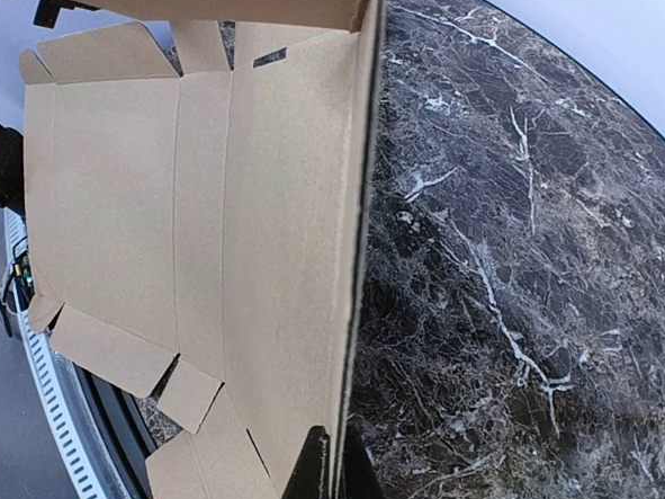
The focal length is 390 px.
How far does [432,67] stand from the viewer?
452mm

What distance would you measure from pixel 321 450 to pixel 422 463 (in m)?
0.258

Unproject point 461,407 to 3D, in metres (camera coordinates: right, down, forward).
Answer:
(0.111, 0.135, 0.299)

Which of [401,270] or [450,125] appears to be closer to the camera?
[401,270]

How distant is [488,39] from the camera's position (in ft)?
1.531

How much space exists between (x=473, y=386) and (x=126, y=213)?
338mm

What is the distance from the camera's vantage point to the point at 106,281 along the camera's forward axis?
1.086 ft

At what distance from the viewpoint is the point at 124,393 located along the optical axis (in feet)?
1.098

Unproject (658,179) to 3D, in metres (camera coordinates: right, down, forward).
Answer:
(0.405, -0.085, 0.354)

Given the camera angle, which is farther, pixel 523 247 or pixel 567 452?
pixel 523 247

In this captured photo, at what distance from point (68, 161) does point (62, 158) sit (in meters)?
0.010

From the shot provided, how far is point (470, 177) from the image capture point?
1.257 ft

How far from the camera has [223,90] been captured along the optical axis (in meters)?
0.245

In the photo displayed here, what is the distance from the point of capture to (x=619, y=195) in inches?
13.91

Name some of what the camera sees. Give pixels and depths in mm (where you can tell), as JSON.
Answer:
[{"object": "sheet", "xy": [289, 222]}, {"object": "cardboard", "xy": [209, 199], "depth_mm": 275}]

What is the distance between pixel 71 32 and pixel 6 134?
0.784ft

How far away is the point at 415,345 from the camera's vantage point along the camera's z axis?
1.068 ft

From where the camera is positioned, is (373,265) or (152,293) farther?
(373,265)
